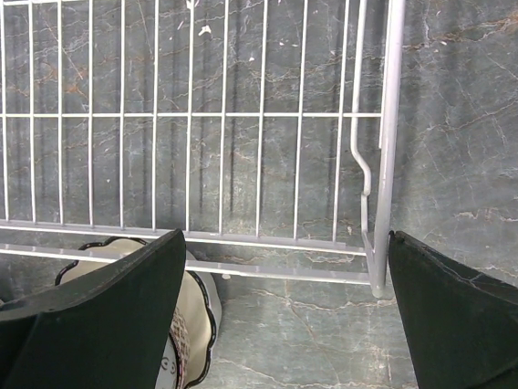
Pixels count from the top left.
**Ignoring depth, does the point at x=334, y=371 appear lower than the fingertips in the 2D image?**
yes

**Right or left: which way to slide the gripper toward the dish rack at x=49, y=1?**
left

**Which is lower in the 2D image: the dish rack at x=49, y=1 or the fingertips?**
the fingertips

